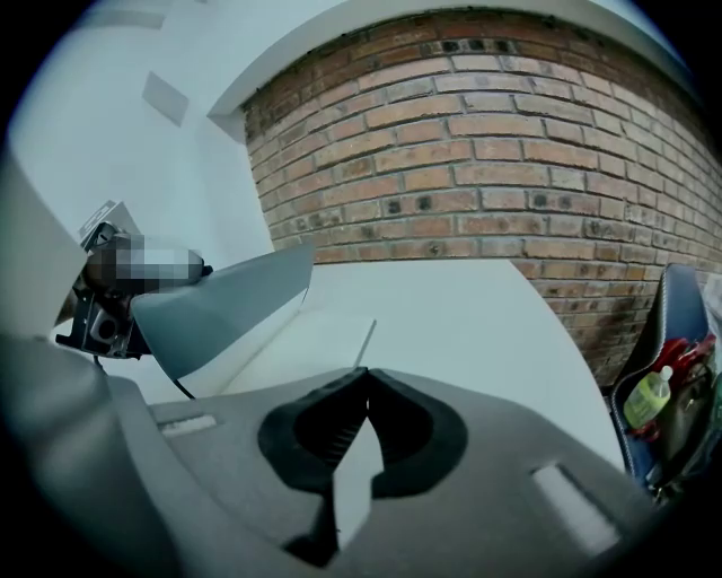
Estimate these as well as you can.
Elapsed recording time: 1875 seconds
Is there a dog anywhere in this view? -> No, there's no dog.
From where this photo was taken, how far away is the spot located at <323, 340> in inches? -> 9.1 in
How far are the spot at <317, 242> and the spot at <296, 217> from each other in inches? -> 4.6 in
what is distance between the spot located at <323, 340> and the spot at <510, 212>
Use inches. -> 18.8 in
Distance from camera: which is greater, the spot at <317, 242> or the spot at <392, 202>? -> the spot at <317, 242>
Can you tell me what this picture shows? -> A fisheye view over a grey and black gripper shows a white table against a brick wall, with a black device and a grey panel on the left and a dark blue chair or bag holding a bottle on the right.
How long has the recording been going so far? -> The recording has been going for 1875 seconds.
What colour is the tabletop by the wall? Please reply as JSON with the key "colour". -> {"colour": "white"}
